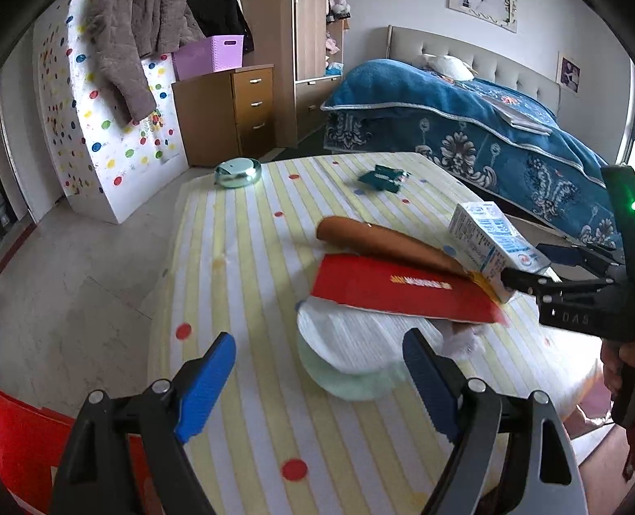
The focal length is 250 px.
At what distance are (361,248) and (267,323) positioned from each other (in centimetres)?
10.0

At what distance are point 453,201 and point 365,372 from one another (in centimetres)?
28.1

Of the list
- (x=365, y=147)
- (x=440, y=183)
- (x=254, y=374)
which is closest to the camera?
(x=254, y=374)

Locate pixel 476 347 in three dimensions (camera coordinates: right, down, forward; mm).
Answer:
(119, 66, 152)

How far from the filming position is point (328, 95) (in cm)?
177.8

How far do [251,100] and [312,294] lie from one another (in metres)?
1.348

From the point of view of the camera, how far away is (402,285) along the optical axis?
0.183 meters

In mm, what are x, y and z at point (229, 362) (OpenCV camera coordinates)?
(-38, 45, 98)

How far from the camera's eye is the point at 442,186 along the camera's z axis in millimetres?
343

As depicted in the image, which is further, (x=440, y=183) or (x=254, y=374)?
(x=440, y=183)

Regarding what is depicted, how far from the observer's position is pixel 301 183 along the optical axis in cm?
33.0

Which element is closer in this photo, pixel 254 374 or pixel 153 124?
pixel 254 374

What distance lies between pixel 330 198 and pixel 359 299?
0.166 meters

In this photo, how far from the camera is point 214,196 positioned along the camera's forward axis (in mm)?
313

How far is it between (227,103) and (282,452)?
1367mm

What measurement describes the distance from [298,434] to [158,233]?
3.616 feet

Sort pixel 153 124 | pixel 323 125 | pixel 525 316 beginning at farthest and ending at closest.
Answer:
pixel 323 125
pixel 153 124
pixel 525 316

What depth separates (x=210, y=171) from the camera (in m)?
1.331

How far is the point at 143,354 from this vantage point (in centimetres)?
56.7

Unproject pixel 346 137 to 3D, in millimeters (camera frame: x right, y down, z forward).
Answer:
(70, -299, 576)

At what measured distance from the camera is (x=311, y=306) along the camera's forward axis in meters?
0.166

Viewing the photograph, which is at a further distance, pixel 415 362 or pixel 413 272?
pixel 413 272

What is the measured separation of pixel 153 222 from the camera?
101.1 centimetres
